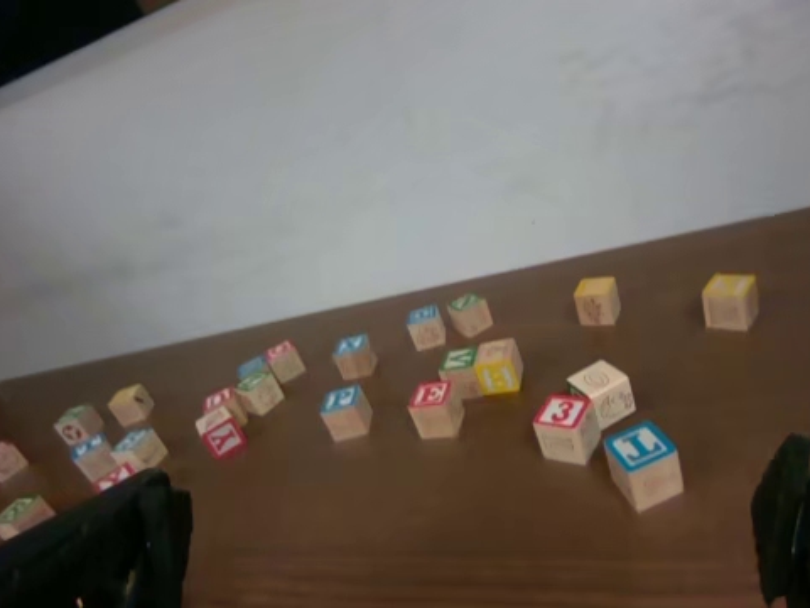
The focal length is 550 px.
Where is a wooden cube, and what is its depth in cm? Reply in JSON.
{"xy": [598, 382], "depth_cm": 36.5}
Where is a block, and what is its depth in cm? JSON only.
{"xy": [643, 456], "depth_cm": 29.7}
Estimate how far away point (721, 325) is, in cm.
42.2
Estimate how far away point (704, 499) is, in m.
0.297
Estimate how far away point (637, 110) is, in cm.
53.8
